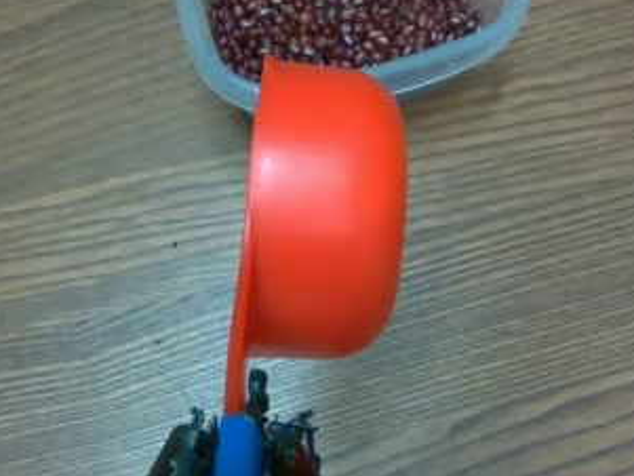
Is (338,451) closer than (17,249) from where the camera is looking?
Yes

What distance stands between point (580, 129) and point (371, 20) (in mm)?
129

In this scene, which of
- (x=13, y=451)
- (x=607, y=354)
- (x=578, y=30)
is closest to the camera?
(x=13, y=451)

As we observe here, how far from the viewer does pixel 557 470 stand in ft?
1.082

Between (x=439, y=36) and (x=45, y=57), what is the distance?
223 mm

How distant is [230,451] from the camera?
77 millimetres

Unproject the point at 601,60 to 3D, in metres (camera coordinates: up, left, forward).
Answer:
(0.099, -0.157, 0.392)

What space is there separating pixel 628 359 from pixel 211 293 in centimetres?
20.6

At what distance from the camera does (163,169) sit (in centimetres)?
36.7

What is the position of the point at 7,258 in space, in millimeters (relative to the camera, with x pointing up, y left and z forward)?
(-11, 165, 351)

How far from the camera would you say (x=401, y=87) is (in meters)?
0.314

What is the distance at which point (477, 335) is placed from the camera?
1.137 feet

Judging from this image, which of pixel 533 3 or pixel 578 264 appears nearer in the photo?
pixel 578 264

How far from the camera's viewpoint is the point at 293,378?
1.109ft

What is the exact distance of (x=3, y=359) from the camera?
0.336 meters

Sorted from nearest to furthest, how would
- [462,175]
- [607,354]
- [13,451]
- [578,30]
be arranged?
1. [13,451]
2. [607,354]
3. [462,175]
4. [578,30]

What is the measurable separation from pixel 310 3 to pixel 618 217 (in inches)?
7.58

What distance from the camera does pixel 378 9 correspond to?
351 mm

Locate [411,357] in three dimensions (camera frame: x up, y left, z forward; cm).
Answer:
(-5.8, -4.5, 34.3)

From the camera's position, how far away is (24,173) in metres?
0.364

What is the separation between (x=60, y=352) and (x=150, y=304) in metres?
0.051

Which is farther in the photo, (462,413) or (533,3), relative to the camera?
(533,3)
